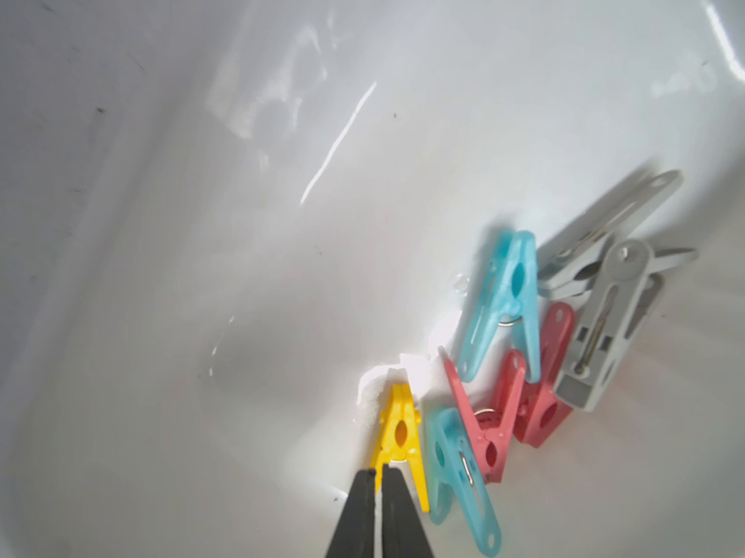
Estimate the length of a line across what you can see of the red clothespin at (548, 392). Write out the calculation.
True size ≈ 6.0 cm
Edge pixels: (536, 448), (569, 305)
Apparent size = √((569 - 536)² + (448 - 305)²) = 147 px
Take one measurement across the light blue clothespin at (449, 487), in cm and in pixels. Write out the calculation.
True size ≈ 2.6 cm
Edge pixels: (429, 495), (482, 477)
Apparent size = √((482 - 429)² + (495 - 477)²) = 56 px
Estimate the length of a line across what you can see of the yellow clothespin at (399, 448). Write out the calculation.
True size ≈ 2.0 cm
Edge pixels: (374, 451), (420, 447)
Apparent size = √((420 - 374)² + (451 - 447)²) = 46 px
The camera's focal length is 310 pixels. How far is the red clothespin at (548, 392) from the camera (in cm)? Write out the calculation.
Depth = focal length · true size / apparent size = 310 · 6.0 / 147 = 12.7 cm
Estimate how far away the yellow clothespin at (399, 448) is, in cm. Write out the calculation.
Depth = focal length · true size / apparent size = 310 · 2.0 / 46 = 13.5 cm
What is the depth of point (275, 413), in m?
0.139
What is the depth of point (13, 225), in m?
0.119
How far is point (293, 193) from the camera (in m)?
0.113
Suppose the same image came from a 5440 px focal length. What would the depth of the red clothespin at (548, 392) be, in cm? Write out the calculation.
Depth = focal length · true size / apparent size = 5440 · 6.0 / 147 = 222.0 cm
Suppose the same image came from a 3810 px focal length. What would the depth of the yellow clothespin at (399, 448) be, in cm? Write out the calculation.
Depth = focal length · true size / apparent size = 3810 · 2.0 / 46 = 165.7 cm
